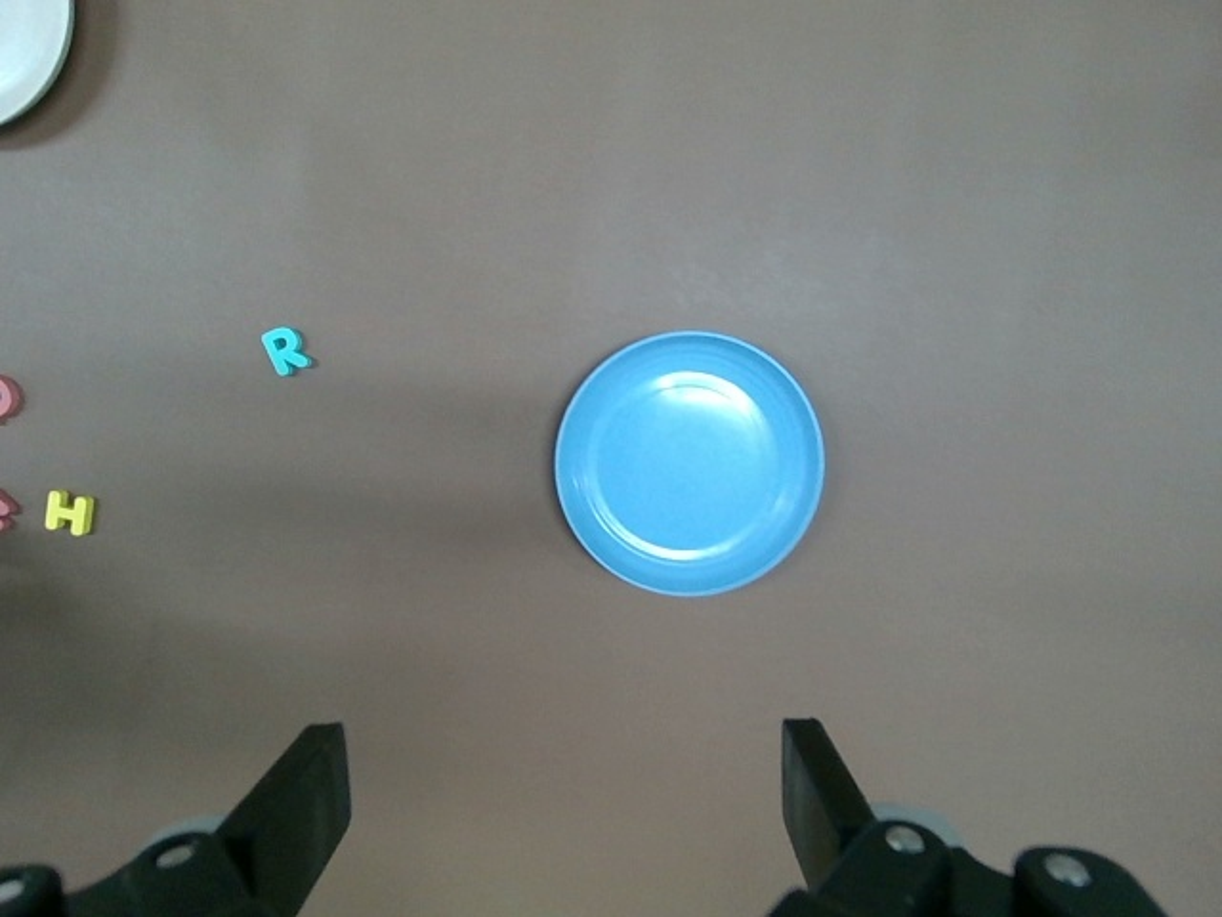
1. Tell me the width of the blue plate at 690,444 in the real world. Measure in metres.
My estimate is 0.196 m.
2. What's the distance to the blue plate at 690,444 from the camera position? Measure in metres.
About 0.556 m from the camera.
